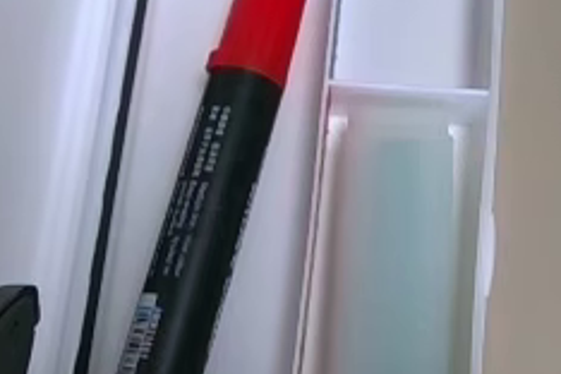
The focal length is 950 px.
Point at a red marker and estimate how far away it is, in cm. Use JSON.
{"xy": [200, 255], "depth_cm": 20.3}
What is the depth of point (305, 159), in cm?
21.7
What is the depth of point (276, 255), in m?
0.212
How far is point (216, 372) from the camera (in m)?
0.207
